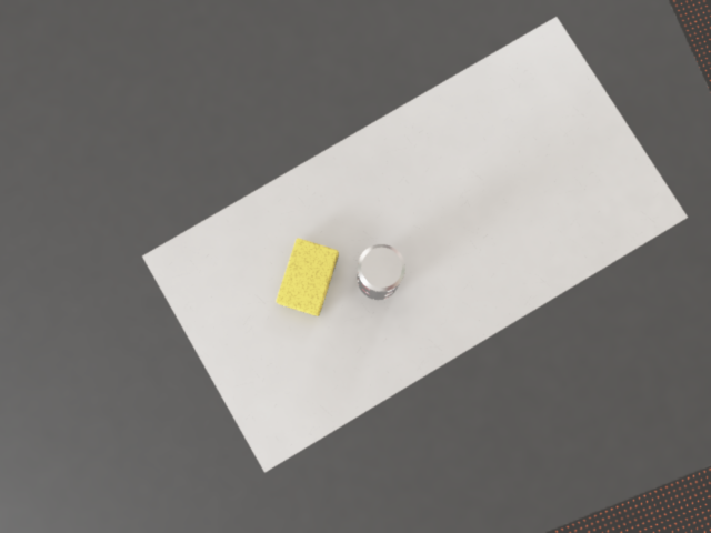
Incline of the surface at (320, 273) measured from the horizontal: 0°
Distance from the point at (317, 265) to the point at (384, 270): 13.1 cm
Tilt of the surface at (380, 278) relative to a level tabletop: 0°
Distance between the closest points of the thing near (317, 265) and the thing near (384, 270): 3.1 cm
